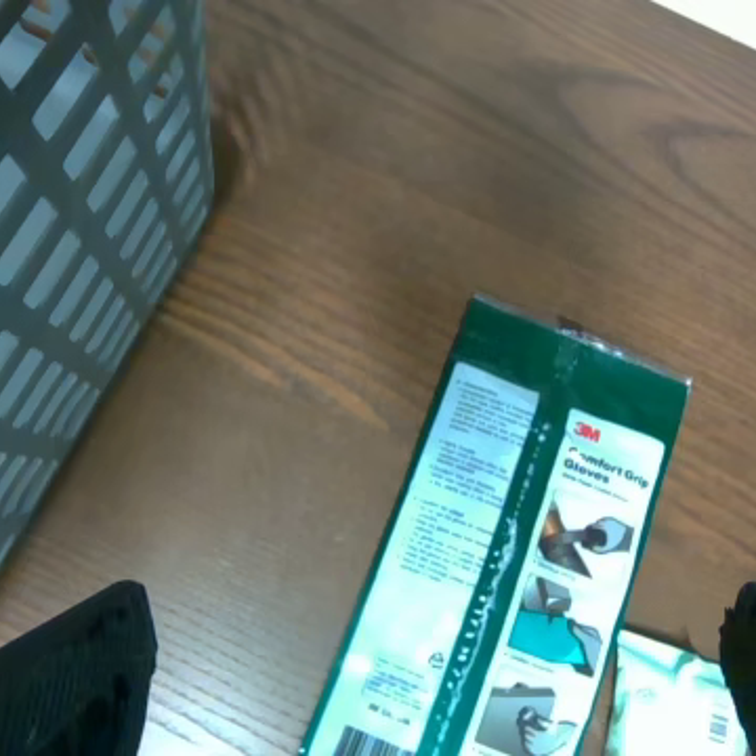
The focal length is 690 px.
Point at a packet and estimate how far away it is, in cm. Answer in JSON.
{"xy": [467, 670], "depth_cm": 34.3}
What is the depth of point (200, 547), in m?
0.353
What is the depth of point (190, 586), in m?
0.349
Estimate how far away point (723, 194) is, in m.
0.449
